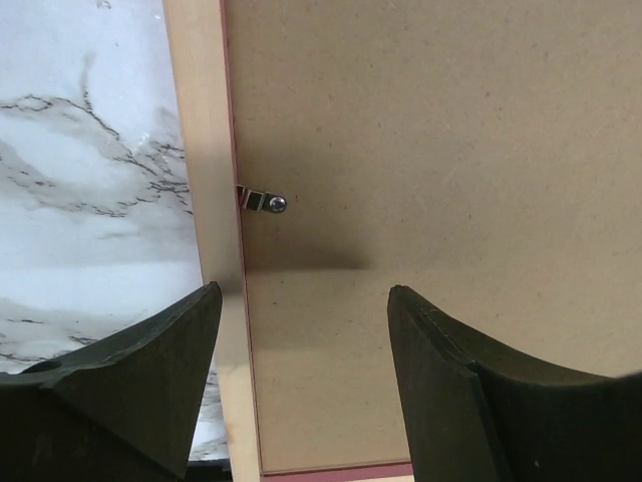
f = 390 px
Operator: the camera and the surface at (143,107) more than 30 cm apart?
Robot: No.
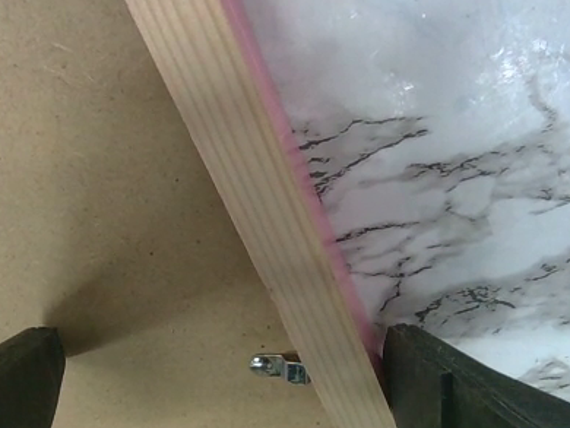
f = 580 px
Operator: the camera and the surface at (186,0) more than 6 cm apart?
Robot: Yes.
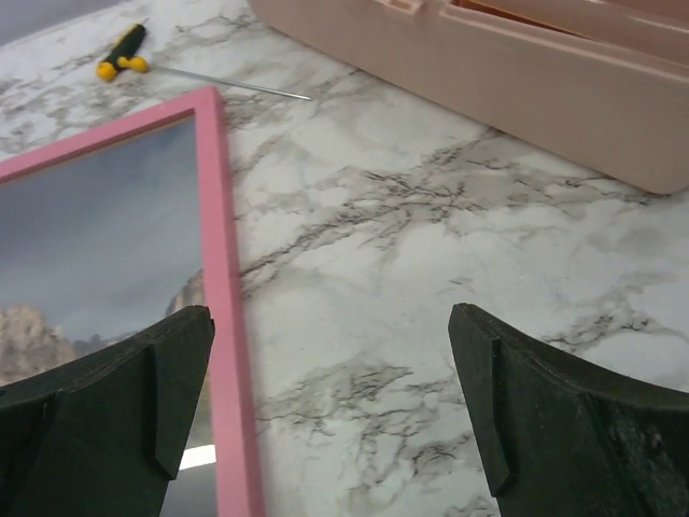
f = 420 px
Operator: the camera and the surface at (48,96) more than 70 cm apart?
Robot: No.
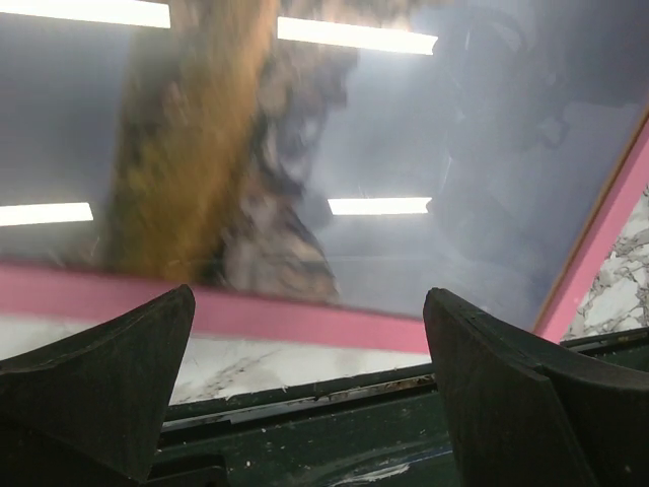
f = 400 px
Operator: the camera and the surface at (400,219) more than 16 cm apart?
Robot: Yes.
